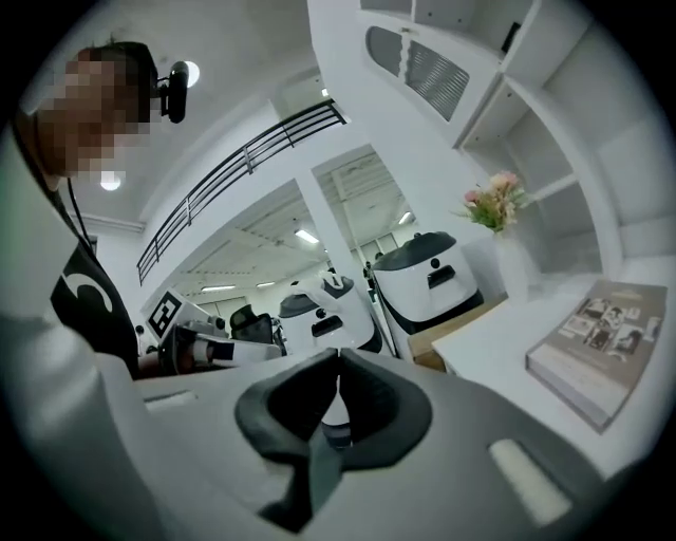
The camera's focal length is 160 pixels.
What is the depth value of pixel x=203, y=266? Depth: 311.5cm.
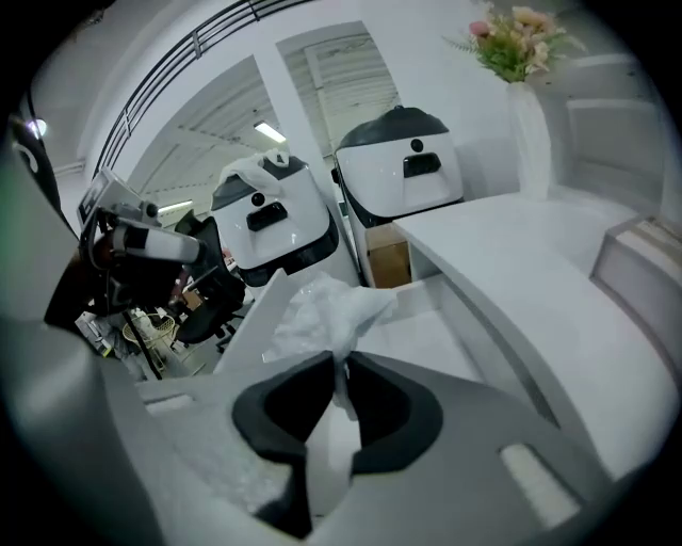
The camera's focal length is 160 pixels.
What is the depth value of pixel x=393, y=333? Depth: 31.3cm.
